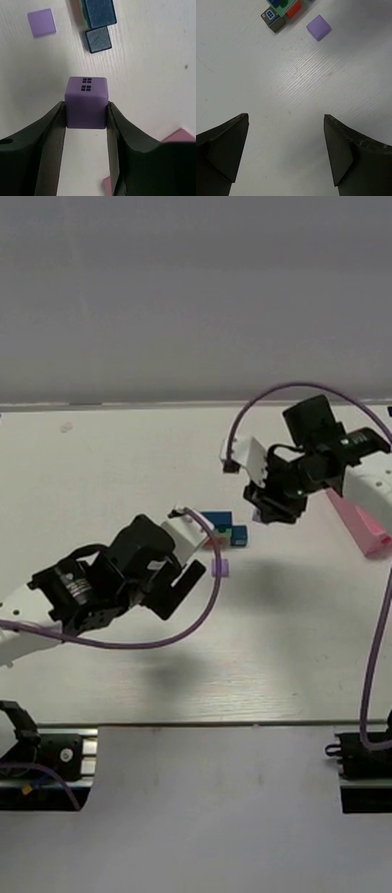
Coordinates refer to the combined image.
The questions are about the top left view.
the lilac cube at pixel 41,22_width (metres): 0.031
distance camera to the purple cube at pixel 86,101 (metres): 0.135
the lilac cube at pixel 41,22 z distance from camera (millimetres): 246
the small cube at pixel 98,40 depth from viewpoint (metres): 0.248
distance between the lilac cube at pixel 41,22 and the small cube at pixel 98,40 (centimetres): 7.6
